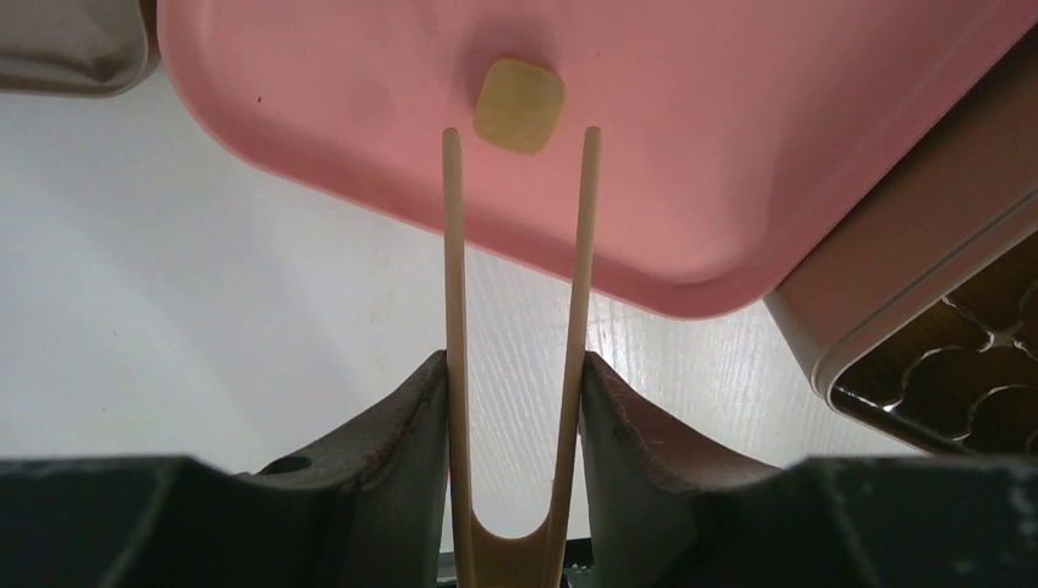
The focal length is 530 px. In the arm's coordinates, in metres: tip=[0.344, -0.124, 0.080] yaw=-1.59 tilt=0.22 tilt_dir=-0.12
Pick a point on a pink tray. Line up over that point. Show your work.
Pink tray: at (761, 103)
Where the gripper would land: (513, 247)
Offset right in the image ≈ 0.082 m
Offset up in the image ≈ 0.050 m
Image right, in the arm's axes = (cos(yaw), sin(yaw)) = (cos(-1.59), sin(-1.59)) = (-0.019, -1.000)
Image up, in the arm's axes = (-sin(yaw), cos(yaw)) = (1.000, -0.019)
Move = offset right · image right + offset up · image up = 0.082 · (-0.019, -1.000) + 0.050 · (1.000, -0.019) = (0.048, -0.083) m
New position = tip + move = (0.344, -0.124) + (0.048, -0.083) = (0.392, -0.207) m
Distance to move = √(0.048² + (-0.083)²) = 0.096 m
Lined up already (within 0.02 m)? 0.096 ≥ 0.02, so no
